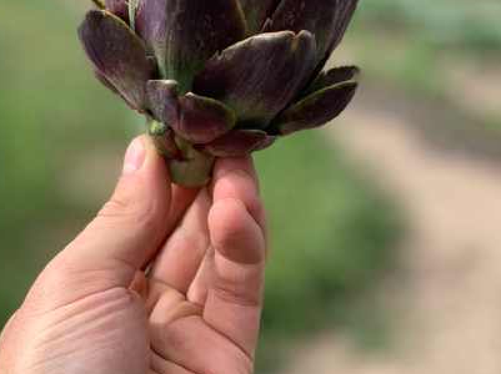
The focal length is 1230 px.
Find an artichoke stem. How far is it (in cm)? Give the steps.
Pixel: (191, 170)
Edges: (169, 173), (213, 166)
Size in the image = sqrt((213 - 169)^2 + (173 - 166)^2) = 45 px
True size: about 1.6 cm
Depth = focal length * true size / size in the image = 1230 * 1.6 / 45 = 43.7 cm
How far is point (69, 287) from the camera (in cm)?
44.1
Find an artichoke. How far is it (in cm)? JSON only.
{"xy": [224, 21], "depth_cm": 38.8}
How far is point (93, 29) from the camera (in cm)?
40.1
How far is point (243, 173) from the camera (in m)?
0.43
